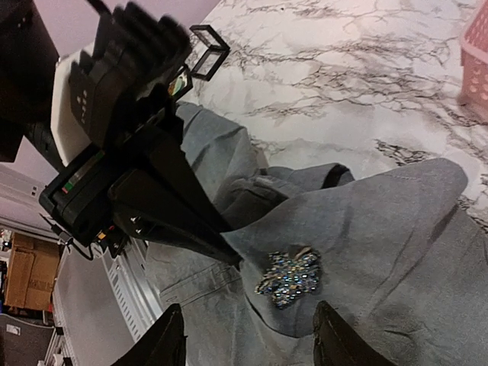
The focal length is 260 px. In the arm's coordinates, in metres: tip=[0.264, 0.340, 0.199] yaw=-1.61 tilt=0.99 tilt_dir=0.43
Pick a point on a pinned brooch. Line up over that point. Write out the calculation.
Pinned brooch: at (292, 277)
Going straight down, the gripper lands at: (307, 304)
Offset right in the image ≈ -0.001 m
Offset up in the image ≈ 0.017 m
Image right, in the arm's axes = (cos(yaw), sin(yaw)) = (cos(-1.61), sin(-1.61)) = (-0.039, -0.999)
Image up, in the arm's axes = (-sin(yaw), cos(yaw)) = (0.999, -0.039)
Move = offset right × image right + offset up × image up = -0.001 × (-0.039, -0.999) + 0.017 × (0.999, -0.039) = (0.017, 0.000) m
New position = tip + move = (0.264, 0.340) + (0.017, 0.000) = (0.281, 0.340) m
Distance to move = √(0.017² + 0.000²) = 0.017 m
Lined up already (within 0.02 m)? 0.017 < 0.02, so yes
